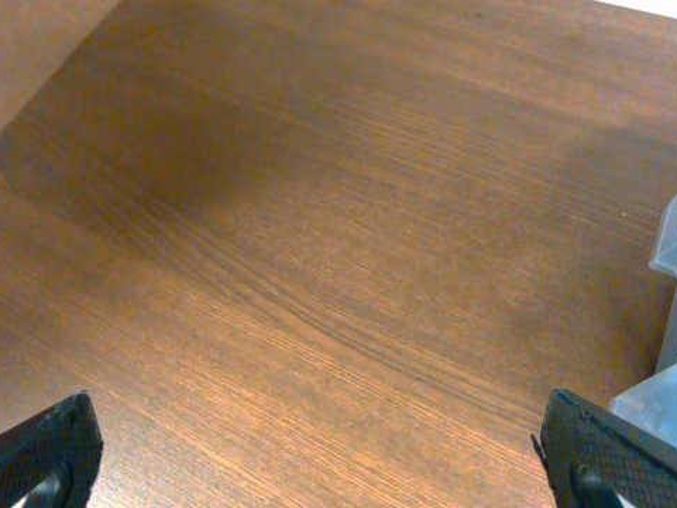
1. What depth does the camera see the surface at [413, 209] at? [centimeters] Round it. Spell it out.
Thirty-eight centimetres.
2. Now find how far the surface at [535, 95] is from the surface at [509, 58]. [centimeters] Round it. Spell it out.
Five centimetres.
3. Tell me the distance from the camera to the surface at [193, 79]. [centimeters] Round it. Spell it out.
Forty-six centimetres.
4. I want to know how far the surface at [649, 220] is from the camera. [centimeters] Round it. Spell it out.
Thirty-six centimetres.
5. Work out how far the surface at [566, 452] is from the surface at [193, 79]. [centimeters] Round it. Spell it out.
Forty-seven centimetres.
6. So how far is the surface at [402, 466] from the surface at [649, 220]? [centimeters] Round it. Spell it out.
Twenty-six centimetres.
